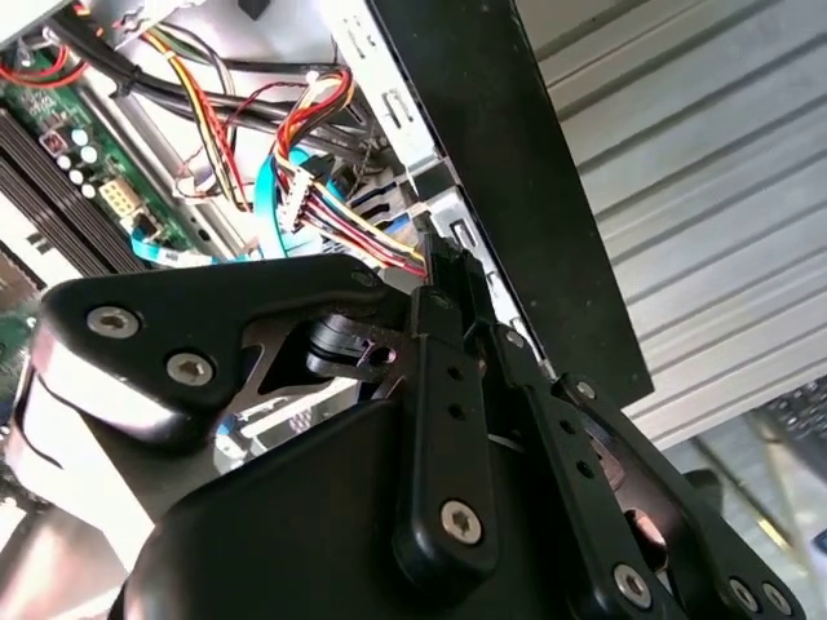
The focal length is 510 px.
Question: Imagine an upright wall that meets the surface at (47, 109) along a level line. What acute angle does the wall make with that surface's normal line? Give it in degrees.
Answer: 4°.

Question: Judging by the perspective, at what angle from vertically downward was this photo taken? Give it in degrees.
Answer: 29°.

